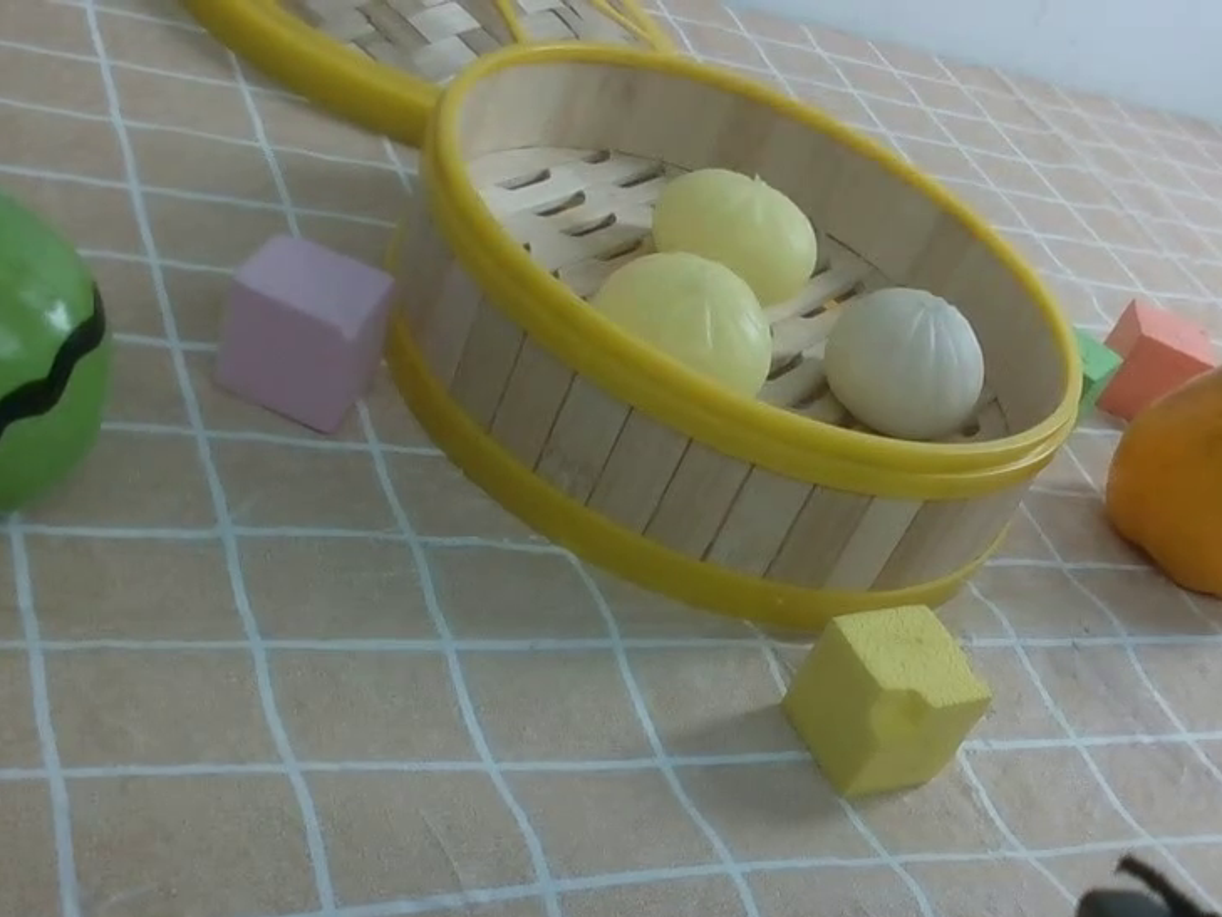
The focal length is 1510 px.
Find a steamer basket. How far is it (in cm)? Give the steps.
Position in the image: (781, 517)
Edges: (423, 182), (1015, 507)
Size in the image = sqrt((1015 - 423)^2 + (507 - 182)^2) = 675 px
Actual size: about 19.6 cm
Depth = focal length * actual size / size in the image = 1510 * 19.6 / 675 = 43.8 cm
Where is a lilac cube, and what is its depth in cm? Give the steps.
Position in the image: (305, 316)
Edges: (270, 407), (333, 252)
Size in the image = sqrt((333 - 270)^2 + (407 - 252)^2) = 167 px
Actual size: about 4.7 cm
Depth = focal length * actual size / size in the image = 1510 * 4.7 / 167 = 42.5 cm
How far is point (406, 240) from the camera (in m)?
0.45
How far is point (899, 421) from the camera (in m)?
0.47
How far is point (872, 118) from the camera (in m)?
0.77
